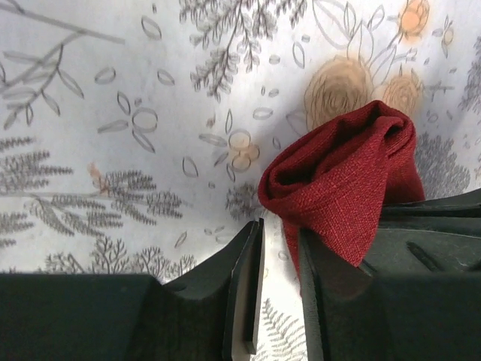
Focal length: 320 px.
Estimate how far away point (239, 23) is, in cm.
11.5
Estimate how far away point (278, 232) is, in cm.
16.1
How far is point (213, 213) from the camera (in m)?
0.138
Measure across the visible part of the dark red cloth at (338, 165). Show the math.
Real size ≈ 5.2 cm
Edge pixels: (318, 128), (375, 234)
Size in the image = sqrt((375 - 318)^2 + (234 - 128)^2) = 120 px
